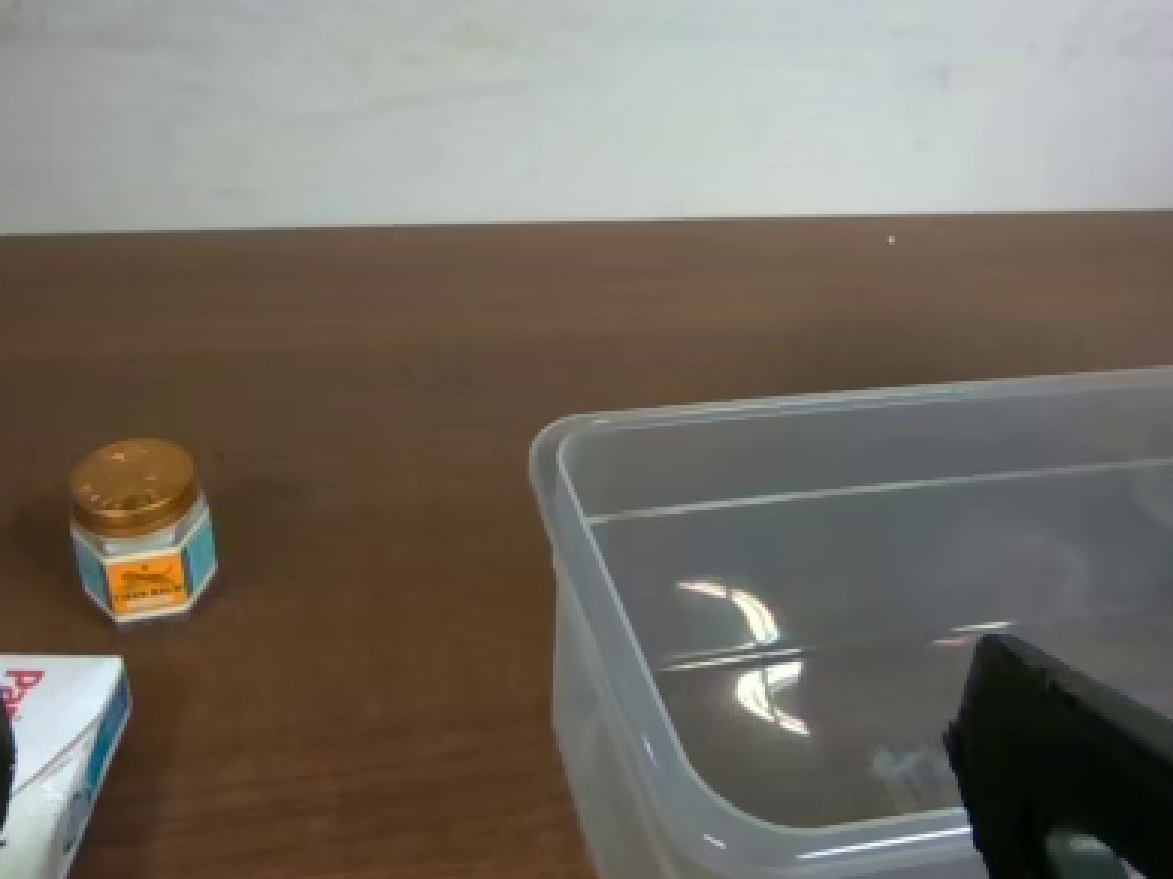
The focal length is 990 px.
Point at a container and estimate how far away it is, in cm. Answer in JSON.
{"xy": [802, 539], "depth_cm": 29.6}
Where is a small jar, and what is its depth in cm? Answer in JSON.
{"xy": [143, 530], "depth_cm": 30.5}
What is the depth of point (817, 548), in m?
0.299
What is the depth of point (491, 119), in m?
0.605
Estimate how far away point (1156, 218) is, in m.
0.695
